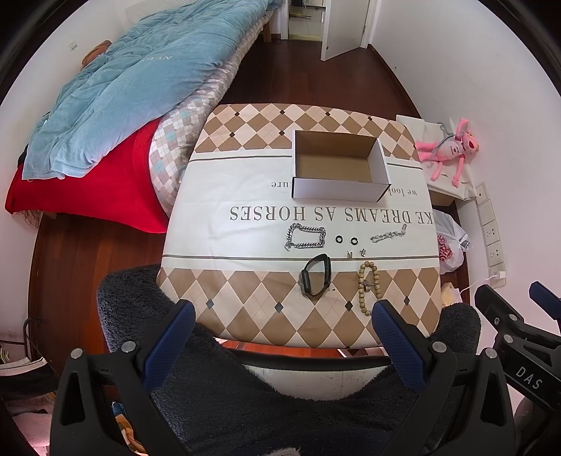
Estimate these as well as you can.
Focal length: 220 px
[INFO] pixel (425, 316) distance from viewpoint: 33.6 centimetres.
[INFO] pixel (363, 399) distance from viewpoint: 26.4 centimetres.
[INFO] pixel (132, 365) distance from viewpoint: 5.4 centimetres.
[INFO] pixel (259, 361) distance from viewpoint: 34.4 centimetres.
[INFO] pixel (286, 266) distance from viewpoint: 37.2 centimetres.
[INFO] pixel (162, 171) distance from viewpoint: 44.7 centimetres.
